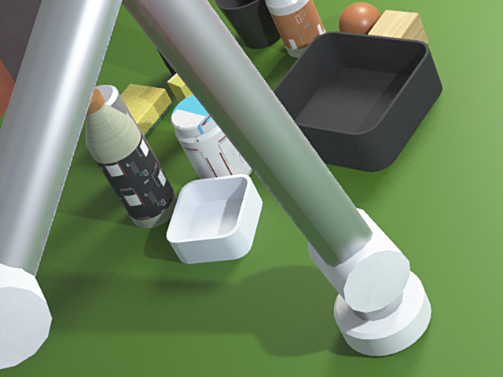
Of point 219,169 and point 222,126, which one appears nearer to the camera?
point 222,126

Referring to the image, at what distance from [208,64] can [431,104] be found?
0.542 metres

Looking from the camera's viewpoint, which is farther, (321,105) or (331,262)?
(321,105)

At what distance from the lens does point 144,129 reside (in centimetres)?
159.8

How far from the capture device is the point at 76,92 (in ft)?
2.828

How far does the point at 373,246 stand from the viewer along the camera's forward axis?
113.2 centimetres

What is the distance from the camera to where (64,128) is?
859 mm

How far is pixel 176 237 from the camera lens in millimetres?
1411

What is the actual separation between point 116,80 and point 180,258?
417 mm

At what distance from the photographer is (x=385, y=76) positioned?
150.9cm

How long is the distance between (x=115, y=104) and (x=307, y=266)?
1.048ft

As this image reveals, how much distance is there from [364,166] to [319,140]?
2.38 inches

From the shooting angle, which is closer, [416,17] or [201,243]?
[201,243]

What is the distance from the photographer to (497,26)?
4.930 feet

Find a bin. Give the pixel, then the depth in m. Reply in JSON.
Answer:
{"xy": [359, 96], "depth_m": 1.501}

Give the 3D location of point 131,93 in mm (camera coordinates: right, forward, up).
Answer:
(-161, 1636, 127)

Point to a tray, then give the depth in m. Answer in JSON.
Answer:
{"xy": [214, 219], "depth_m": 1.438}

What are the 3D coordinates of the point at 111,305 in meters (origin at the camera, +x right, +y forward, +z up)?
(-0.162, 1.404, -0.135)

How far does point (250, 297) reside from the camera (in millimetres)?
1330
